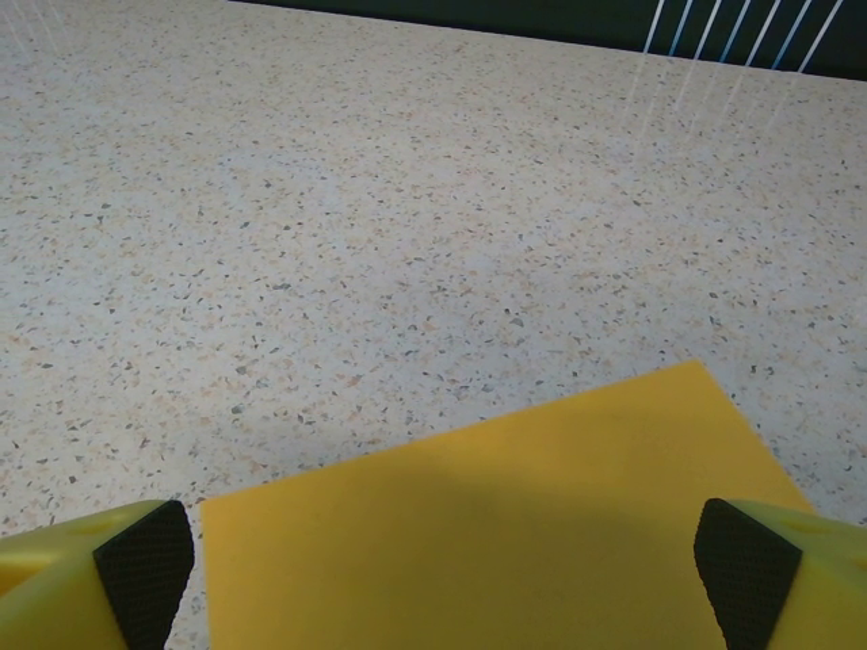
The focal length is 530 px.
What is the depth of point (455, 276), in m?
0.236
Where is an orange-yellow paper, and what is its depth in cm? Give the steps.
Location: (534, 528)
Edge pixels: (203, 506), (808, 506)
Apparent size = 808 − 203 = 605 px
Real size ≈ 19.8 cm
Distance = focal length × real size ÷ apparent size = 530 × 19.8 ÷ 605 = 17.3 cm
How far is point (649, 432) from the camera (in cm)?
19.0
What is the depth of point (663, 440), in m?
0.188
